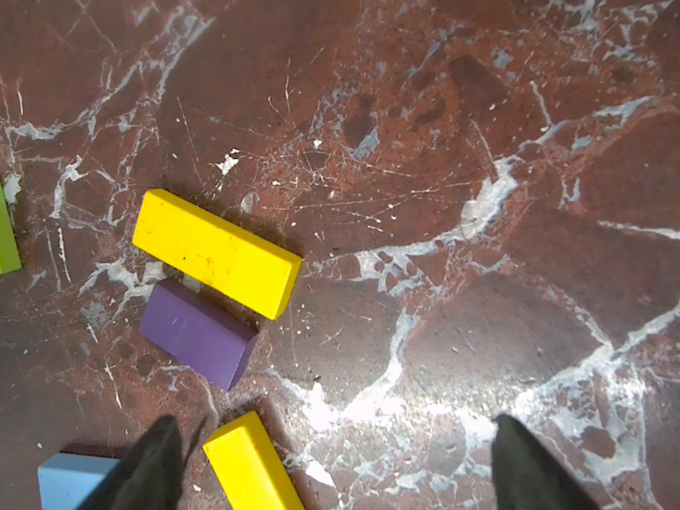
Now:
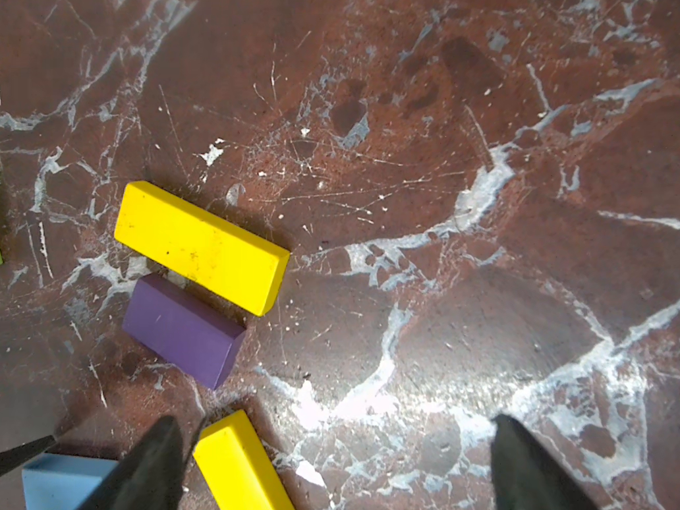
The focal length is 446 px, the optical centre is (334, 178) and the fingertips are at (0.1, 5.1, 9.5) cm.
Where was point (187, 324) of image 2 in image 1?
[201, 327]
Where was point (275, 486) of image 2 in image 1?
[286, 485]
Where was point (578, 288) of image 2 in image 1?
[579, 294]
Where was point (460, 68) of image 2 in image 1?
[467, 84]
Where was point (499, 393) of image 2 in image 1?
[503, 395]
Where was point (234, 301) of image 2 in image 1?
[247, 305]
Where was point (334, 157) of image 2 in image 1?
[345, 167]
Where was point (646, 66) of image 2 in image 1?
[642, 84]
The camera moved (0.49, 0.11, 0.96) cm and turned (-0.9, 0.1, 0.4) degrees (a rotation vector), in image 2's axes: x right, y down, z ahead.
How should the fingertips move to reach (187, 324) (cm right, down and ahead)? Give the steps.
Same point in image 1: (201, 327)
Lens distortion: small
Corrected for the turn = (201, 327) rotated by (0.9, -0.1, -0.4) degrees = (202, 320)
Parallax in x = 202 − 187 = 15 px
Pixels from centre = 202 − 334 = -132 px
Depth = (focal length × move right − pixels from centre × move ahead) ÷ parallax = (446 × 0.49 − (-132) × 0.96) ÷ 15 = (218.54 − (-126.72)) ÷ 15 = 345.26 ÷ 15 = 23.0 cm
Right of the camera ≈ -7.6 cm
Down from the camera ≈ 7.0 cm
From the fingertips = (right, down, depth) − fingertips = (-7.6, 7.0, 23.0) − (0.1, 5.1, 9.5) = (-7.7, 1.9, 13.5) cm
Would closing now pinch that exact spot? no
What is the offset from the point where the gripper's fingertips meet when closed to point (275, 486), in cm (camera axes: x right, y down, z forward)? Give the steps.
Same point in image 1: (286, 485)
Lens distortion: small, but non-square pixels can throw off triangulation
Depth by eye ≈ 22.7 cm
Right of the camera ≈ -3.0 cm
Down from the camera ≈ 14.6 cm
From the fingertips = (right, down, depth) − fingertips = (-3.0, 14.6, 22.7) − (0.1, 5.1, 9.5) = (-3.1, 9.5, 13.2) cm
Would closing now pinch that exact spot? no
